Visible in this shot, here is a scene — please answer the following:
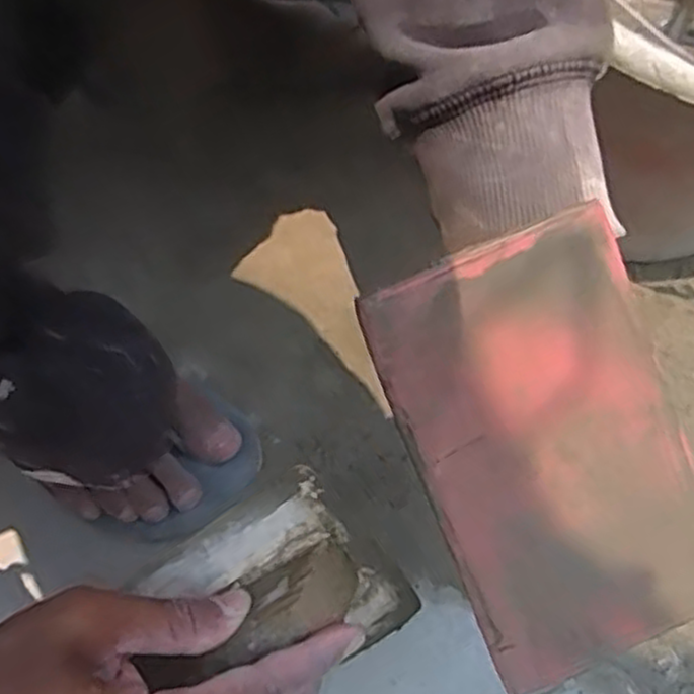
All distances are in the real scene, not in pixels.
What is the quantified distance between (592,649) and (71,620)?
180mm

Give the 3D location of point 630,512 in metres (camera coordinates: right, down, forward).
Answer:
(0.097, 0.056, 0.254)

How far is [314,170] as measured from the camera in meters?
0.585

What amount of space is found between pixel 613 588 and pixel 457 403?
8.8 centimetres

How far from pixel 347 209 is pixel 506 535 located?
0.365 meters

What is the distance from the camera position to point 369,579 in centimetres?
30.8

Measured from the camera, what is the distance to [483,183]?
11.22 inches

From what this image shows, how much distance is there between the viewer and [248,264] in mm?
543

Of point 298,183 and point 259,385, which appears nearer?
point 259,385

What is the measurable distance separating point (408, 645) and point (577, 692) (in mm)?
98

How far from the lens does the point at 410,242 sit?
21.90 inches

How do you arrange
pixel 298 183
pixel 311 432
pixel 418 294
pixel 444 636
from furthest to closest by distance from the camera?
pixel 298 183 > pixel 311 432 > pixel 444 636 > pixel 418 294

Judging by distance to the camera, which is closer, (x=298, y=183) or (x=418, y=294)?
(x=418, y=294)

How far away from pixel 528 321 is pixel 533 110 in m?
0.085

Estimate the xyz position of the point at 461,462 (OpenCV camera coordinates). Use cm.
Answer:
(3.7, 3.8, 24.6)

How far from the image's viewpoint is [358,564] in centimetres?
30.7

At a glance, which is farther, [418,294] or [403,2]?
[403,2]

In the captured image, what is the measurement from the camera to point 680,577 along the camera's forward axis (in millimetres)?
258

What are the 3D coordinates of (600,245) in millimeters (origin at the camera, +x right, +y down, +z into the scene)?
(78, -31, 237)

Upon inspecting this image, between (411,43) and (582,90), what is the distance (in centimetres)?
6.4

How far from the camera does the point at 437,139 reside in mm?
293

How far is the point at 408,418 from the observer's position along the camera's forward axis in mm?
242

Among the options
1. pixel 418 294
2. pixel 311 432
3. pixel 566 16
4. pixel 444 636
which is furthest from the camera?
pixel 311 432
